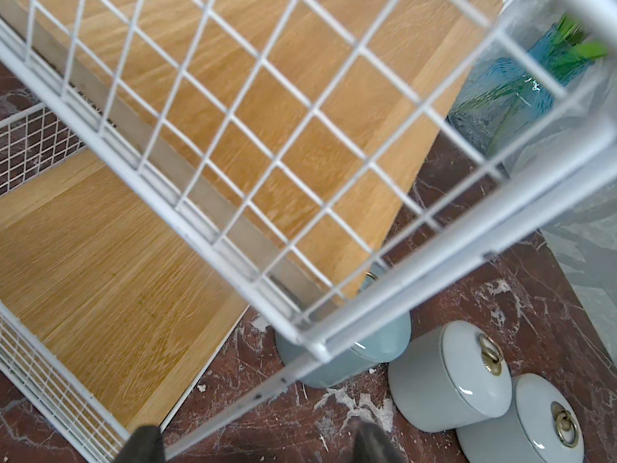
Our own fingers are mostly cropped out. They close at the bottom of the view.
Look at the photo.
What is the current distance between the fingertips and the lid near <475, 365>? 318 millimeters
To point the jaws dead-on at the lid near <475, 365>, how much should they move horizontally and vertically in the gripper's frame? right by 177 millimeters, down by 180 millimeters
